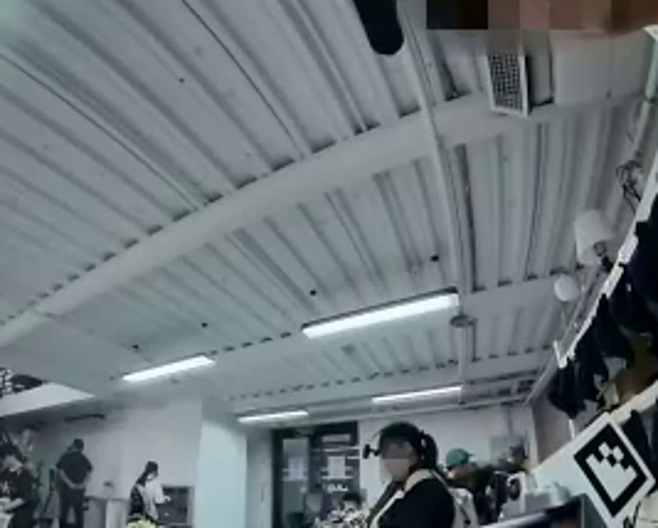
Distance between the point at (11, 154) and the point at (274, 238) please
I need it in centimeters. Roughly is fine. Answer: 176 centimeters.
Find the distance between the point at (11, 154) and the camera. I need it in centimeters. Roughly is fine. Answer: 160 centimeters.
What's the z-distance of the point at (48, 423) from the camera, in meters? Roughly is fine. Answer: 4.45 meters.
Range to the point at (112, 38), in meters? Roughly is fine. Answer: 1.38 meters.
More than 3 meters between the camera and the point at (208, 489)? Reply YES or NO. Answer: YES.
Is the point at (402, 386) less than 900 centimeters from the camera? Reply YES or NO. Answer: YES.
